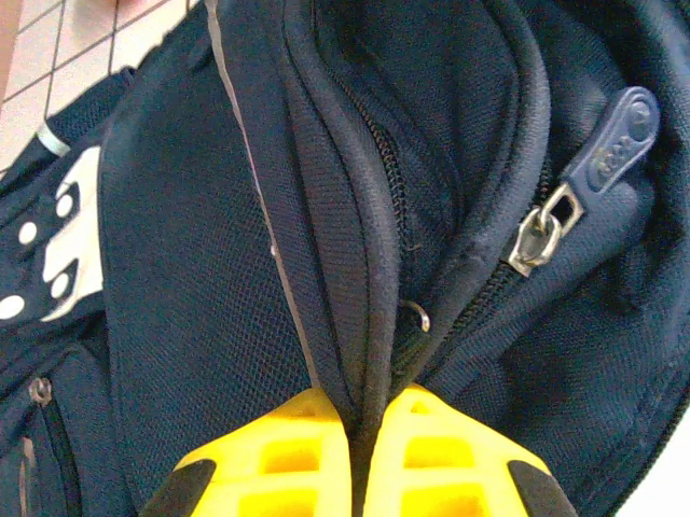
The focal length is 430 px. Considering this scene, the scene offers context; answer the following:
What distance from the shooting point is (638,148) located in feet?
0.325

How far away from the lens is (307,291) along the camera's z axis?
9.5cm

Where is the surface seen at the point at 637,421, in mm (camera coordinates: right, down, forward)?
(76, 42, 109)

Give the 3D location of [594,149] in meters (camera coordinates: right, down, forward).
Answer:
(0.057, -0.025, 0.095)

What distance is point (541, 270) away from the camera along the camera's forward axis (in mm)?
103

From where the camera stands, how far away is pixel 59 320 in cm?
21.0

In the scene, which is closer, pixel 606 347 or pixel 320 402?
pixel 320 402

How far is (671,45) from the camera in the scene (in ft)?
0.334

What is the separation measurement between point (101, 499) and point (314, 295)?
0.143 m

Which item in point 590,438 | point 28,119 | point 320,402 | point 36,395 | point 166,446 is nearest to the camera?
point 320,402

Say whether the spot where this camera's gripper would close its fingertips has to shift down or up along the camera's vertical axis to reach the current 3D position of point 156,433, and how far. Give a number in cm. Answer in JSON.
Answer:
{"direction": "down", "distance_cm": 2.6}

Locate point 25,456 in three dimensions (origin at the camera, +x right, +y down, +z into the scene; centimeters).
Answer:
(-14.3, 8.8, 19.1)

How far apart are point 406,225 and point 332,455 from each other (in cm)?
5.4

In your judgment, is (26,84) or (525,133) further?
(26,84)

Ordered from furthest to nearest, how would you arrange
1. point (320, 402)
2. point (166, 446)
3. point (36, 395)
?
point (36, 395) > point (166, 446) > point (320, 402)

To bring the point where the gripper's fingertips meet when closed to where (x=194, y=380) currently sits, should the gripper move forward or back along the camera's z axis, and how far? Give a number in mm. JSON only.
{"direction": "forward", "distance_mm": 52}

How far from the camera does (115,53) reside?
1.315 feet

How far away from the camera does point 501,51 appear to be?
0.092m

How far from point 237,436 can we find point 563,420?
0.086 metres

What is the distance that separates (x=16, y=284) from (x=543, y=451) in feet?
0.914

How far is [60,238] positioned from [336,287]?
0.754ft

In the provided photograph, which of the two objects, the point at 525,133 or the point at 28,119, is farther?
the point at 28,119

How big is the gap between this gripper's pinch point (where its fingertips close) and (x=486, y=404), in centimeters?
4.7

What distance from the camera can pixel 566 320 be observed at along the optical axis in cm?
11.8

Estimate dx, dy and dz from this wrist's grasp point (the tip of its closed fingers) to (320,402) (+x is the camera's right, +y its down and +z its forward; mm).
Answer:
(-6, -6, -9)

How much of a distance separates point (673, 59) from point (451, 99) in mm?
54

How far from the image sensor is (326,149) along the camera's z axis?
90 millimetres
